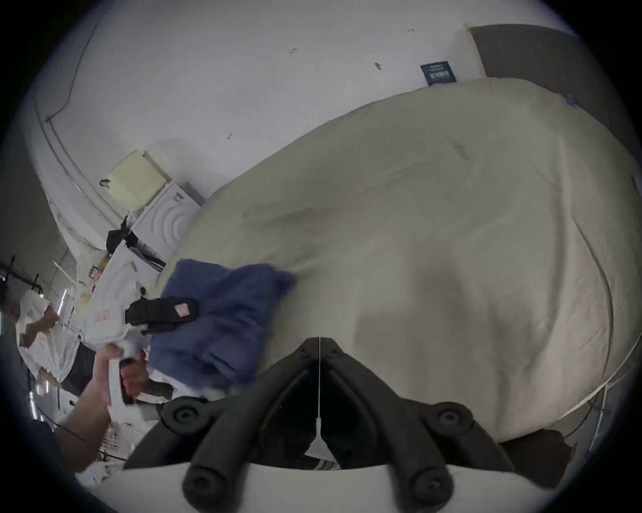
camera range to point (x=181, y=154) (centimeters) = 107.3
point (x=328, y=325) depth (centimeters) = 19.2
sensor-to-point (x=159, y=302) distance (centimeters) = 20.4
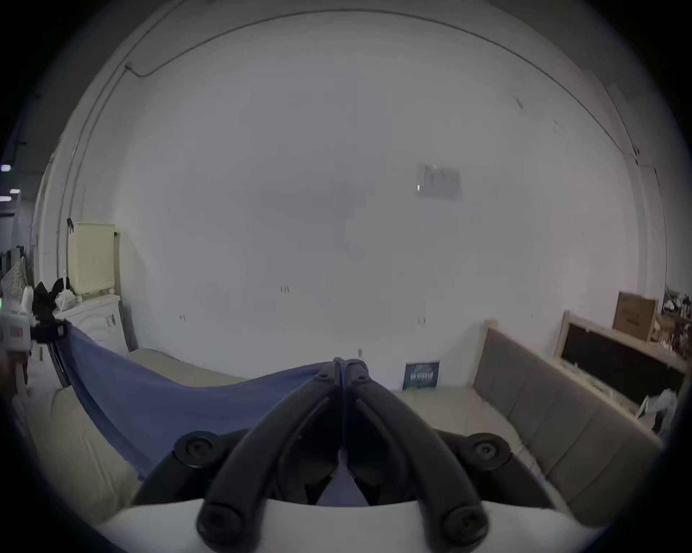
camera range to point (x=466, y=216) (centimeters) = 79.7
point (x=416, y=242) depth (centimeters) = 82.2
sensor-to-point (x=233, y=284) distance (centimeters) = 87.8
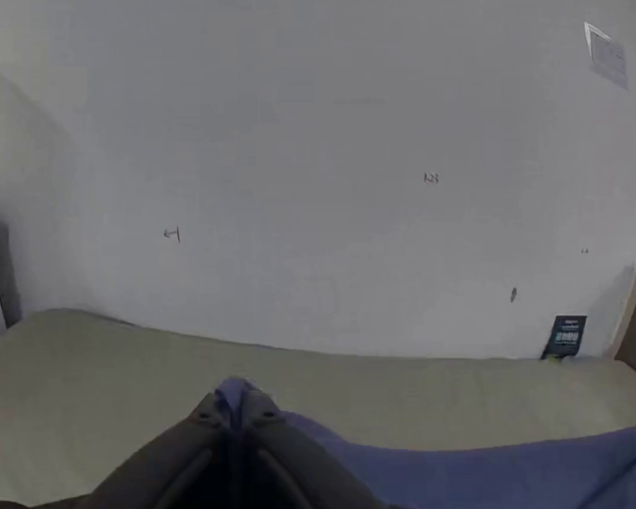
camera range to point (x=416, y=156) (centimeters) = 78.1
point (x=347, y=305) depth (centimeters) = 87.9
sensor-to-point (x=232, y=240) distance (centimeters) = 81.9
